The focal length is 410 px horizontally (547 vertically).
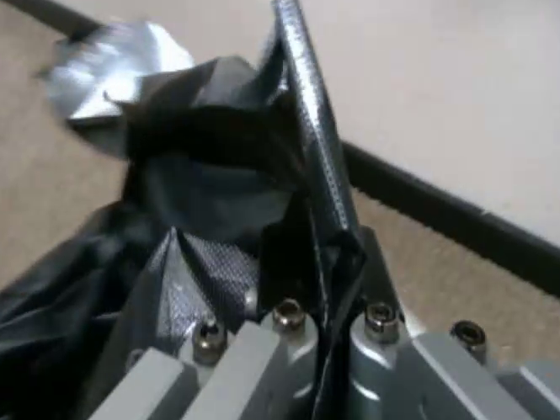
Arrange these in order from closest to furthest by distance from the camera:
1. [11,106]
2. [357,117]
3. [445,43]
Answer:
[445,43] < [357,117] < [11,106]

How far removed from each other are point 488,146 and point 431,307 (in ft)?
0.507

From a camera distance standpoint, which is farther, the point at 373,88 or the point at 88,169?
the point at 88,169

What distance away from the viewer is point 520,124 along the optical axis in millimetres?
395

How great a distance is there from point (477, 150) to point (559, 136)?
80 mm

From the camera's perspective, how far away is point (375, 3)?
40.9cm

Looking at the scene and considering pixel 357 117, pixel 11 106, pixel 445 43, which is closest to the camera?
pixel 445 43

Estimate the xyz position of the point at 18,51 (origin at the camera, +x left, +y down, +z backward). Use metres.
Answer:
(0.535, -0.243, -0.826)

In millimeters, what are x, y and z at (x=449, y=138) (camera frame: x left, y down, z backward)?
(-191, -61, -454)

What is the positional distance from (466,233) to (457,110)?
13.8 centimetres

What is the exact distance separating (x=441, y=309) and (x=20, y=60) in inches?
33.18

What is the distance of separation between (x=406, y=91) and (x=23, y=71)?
28.91 inches

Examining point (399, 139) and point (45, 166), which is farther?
point (45, 166)

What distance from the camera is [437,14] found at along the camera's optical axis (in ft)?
1.245

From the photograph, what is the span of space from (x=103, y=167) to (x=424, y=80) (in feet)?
1.601

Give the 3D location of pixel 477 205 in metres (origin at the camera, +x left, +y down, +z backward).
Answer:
(-0.237, -0.004, -0.486)

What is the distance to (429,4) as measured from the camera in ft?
1.237

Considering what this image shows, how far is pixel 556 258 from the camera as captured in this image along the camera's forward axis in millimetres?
452

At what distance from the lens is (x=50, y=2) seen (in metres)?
0.803

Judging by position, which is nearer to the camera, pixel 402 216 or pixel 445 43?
pixel 445 43

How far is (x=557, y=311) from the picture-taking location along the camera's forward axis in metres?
0.471

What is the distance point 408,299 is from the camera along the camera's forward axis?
492 millimetres

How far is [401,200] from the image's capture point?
21.37 inches
